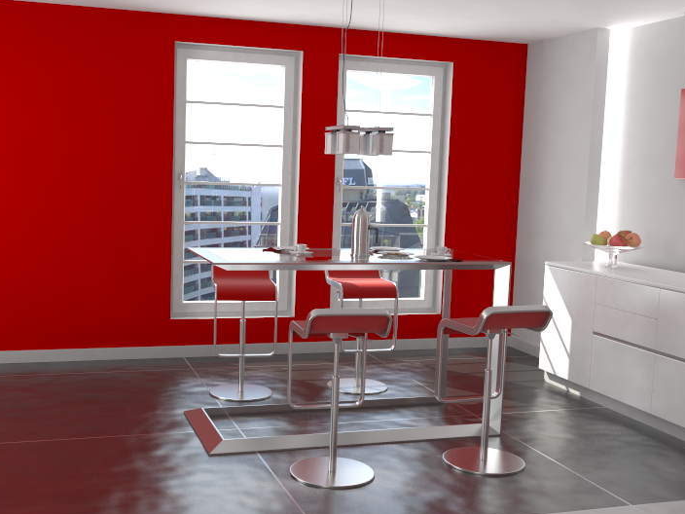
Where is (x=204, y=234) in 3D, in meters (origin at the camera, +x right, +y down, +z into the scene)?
(-1.09, -0.18, 6.75)

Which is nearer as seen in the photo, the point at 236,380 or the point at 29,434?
the point at 29,434

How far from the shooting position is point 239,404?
17.7ft

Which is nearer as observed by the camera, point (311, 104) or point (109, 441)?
point (109, 441)

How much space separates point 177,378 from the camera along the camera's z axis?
19.7 feet

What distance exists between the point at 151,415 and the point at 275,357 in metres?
1.82

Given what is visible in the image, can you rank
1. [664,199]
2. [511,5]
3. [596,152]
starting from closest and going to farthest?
[511,5] → [664,199] → [596,152]

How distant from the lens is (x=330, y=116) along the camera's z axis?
6.87 m

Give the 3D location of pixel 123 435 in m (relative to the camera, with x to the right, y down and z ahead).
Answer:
(-1.20, 0.98, 4.67)

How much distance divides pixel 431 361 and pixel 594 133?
2.14 metres

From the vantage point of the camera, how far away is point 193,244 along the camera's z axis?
6.73 metres

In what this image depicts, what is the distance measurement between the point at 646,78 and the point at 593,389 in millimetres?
2291

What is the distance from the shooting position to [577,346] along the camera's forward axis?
5.94m

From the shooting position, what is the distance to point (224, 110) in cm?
670

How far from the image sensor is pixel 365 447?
15.3 feet

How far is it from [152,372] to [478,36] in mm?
3715

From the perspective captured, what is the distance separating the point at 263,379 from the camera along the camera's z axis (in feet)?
19.9

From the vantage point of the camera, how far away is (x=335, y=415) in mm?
4200

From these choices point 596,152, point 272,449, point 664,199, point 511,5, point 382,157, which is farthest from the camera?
point 382,157

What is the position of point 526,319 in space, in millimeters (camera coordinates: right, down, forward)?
(908, 310, 4308)

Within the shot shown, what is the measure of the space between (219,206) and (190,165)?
40 centimetres

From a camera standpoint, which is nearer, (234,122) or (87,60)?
(87,60)

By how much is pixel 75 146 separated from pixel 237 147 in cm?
125
